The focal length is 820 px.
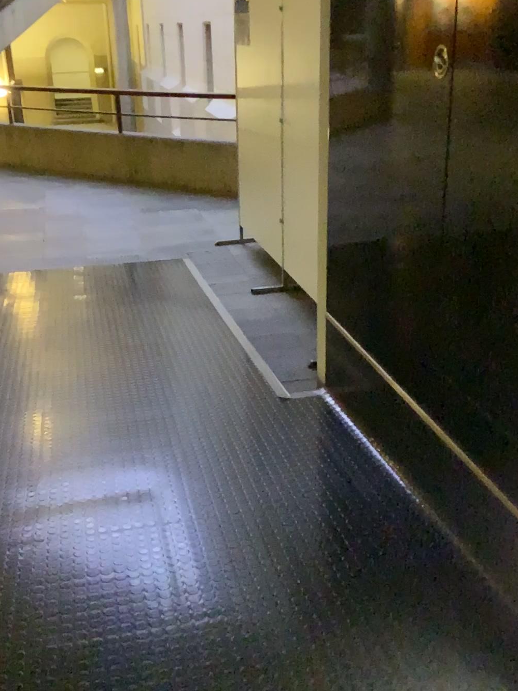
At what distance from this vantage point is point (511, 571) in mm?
1950

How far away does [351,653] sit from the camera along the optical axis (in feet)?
6.07

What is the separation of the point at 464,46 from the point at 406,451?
1.24 metres

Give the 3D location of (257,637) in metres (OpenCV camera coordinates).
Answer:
(0.00, 0.67, 1.91)

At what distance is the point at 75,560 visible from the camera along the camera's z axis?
2.23 m

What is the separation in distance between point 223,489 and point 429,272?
928 mm

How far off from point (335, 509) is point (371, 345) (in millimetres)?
630

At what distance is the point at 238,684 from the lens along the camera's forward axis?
1.77m

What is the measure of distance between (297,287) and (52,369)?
1.79 meters

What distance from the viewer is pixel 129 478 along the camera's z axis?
8.75 ft

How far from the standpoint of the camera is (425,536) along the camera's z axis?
2.28 m

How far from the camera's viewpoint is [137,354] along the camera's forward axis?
3832 mm

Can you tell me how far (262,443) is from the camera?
114 inches

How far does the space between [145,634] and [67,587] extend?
29 centimetres

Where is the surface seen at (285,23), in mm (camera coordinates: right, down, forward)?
(138, -1675, 4249)

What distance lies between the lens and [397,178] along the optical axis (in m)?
2.32

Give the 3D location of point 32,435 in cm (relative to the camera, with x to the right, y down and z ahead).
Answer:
(-83, 33, 299)
